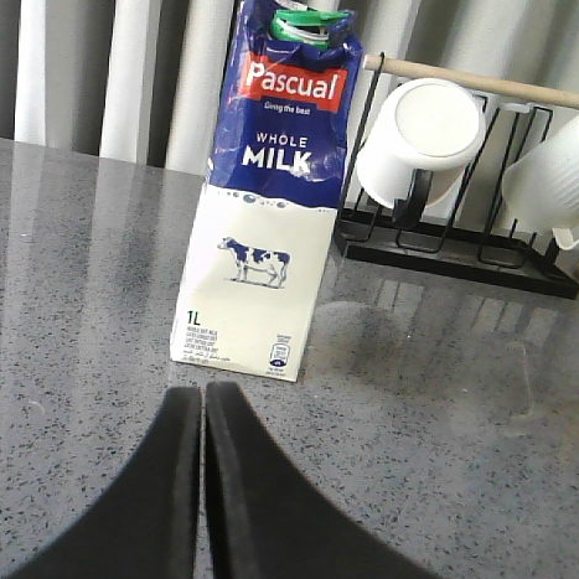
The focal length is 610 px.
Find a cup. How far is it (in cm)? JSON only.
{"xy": [428, 130], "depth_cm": 50.4}
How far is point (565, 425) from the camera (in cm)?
36.5
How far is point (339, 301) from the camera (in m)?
0.48
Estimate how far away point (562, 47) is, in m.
0.73
